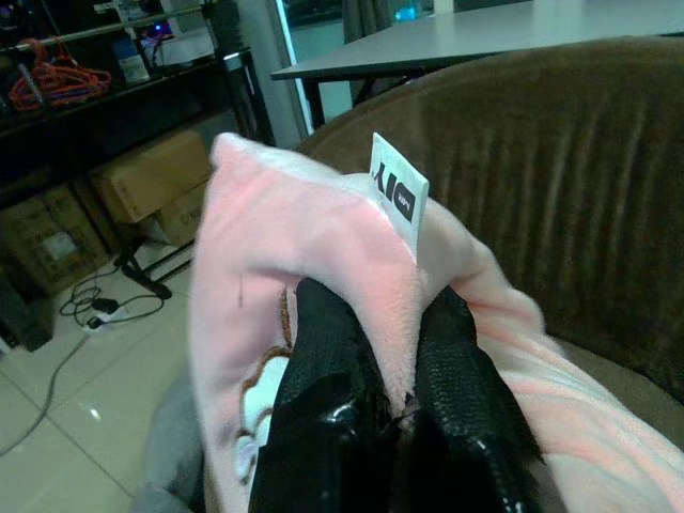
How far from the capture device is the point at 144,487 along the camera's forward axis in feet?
1.878

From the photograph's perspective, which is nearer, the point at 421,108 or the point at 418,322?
the point at 418,322

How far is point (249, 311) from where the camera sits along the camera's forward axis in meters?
0.129

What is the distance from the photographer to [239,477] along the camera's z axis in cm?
12.3

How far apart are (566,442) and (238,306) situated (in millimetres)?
92

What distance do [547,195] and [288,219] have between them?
0.537 metres

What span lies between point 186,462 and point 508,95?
2.219 feet

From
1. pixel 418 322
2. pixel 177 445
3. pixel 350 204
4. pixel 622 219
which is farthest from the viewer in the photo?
pixel 177 445

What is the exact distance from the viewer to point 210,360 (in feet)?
0.471

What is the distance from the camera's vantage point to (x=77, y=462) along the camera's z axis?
1071 mm

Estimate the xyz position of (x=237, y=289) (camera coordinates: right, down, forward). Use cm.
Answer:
(-3.3, 1.1, 13.3)

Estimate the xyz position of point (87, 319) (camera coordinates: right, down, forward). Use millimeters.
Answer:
(-947, 243, 1583)

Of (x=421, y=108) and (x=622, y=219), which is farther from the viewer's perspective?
(x=421, y=108)

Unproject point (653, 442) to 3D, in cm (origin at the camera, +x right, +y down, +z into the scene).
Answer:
(6.8, 4.2, 9.6)

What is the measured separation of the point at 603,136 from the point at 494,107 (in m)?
0.148

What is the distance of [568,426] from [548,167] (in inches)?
21.56

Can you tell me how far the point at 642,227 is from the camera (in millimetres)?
499

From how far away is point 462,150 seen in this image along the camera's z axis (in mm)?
633

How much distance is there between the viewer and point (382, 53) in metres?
0.926

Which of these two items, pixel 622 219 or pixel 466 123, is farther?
pixel 466 123

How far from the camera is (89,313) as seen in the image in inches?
63.50

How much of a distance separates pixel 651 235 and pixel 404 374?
0.551m

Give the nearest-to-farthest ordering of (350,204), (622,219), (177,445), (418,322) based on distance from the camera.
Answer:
(418,322) < (350,204) < (622,219) < (177,445)
